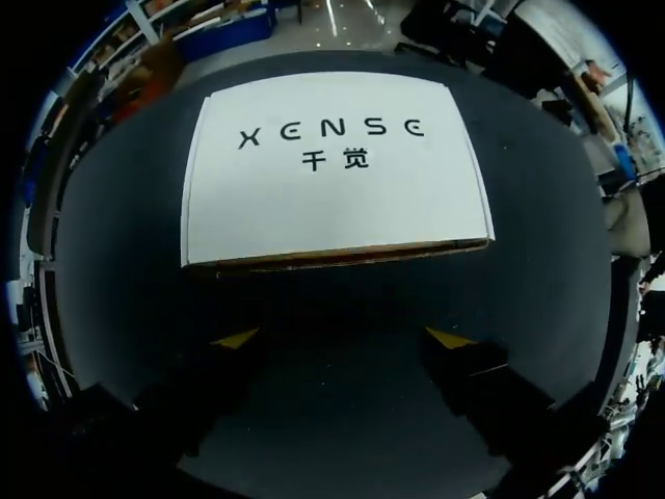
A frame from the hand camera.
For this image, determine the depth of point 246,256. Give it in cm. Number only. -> 12.3
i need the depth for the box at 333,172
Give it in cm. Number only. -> 12.9
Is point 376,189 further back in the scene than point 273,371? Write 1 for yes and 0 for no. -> 0
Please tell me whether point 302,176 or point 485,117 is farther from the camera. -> point 485,117
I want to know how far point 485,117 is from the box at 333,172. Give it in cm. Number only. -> 22.0
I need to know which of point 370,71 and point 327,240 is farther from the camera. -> point 370,71
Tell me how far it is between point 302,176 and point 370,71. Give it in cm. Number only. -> 17.4
